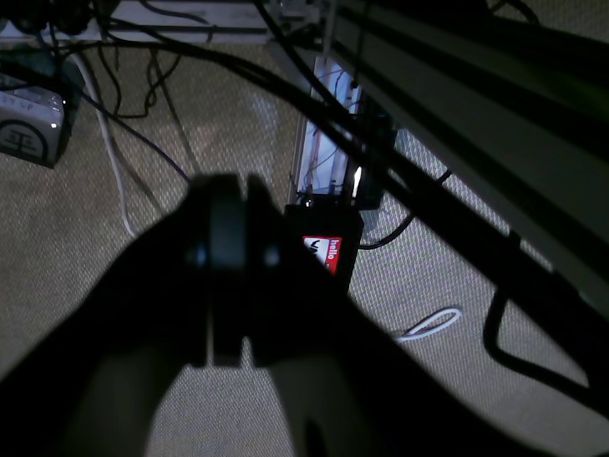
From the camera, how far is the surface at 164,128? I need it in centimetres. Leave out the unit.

57.9

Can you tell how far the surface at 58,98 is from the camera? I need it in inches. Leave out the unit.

19.3

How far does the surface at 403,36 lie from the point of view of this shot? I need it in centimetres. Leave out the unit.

29.5

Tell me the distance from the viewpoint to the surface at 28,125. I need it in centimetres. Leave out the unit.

49.9

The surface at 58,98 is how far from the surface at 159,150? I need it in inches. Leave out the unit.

5.6

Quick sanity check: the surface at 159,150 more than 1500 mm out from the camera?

No

